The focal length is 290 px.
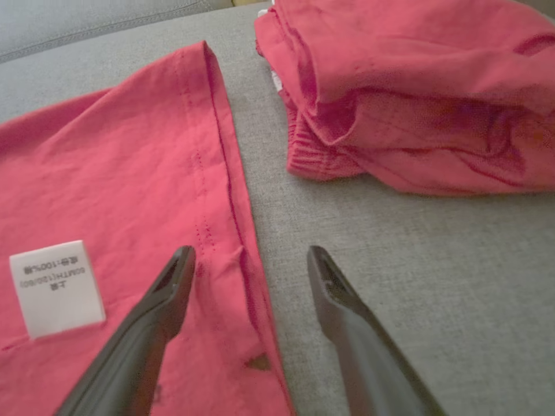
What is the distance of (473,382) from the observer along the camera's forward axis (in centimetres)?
9.7

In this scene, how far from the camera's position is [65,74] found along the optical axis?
0.224 meters

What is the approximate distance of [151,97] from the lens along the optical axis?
0.163 metres

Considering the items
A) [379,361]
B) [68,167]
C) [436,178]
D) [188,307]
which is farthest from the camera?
[68,167]

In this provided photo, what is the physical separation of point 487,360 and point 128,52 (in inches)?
12.06

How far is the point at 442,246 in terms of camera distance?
0.124m

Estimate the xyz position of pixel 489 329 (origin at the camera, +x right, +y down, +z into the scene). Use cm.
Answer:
(7.7, 4.4, 10.6)

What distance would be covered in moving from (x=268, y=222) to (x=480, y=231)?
0.090 metres

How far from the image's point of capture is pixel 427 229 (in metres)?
0.129

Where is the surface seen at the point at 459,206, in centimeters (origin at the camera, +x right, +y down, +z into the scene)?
(8.0, 0.0, 13.5)

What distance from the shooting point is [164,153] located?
0.152 metres

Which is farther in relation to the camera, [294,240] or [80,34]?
[80,34]

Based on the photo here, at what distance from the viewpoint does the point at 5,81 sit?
23.2 centimetres

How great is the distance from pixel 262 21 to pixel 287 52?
54 mm

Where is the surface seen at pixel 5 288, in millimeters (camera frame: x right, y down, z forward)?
(-118, 34, 108)

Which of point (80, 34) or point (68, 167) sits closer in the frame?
point (68, 167)

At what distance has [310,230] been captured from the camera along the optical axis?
13.0 centimetres

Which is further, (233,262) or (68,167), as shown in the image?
(68,167)

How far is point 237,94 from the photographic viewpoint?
189 mm

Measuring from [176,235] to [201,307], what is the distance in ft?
0.119

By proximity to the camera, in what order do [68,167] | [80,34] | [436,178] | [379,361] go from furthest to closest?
[80,34], [68,167], [436,178], [379,361]

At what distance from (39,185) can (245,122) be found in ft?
0.389

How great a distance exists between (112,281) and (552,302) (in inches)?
6.75
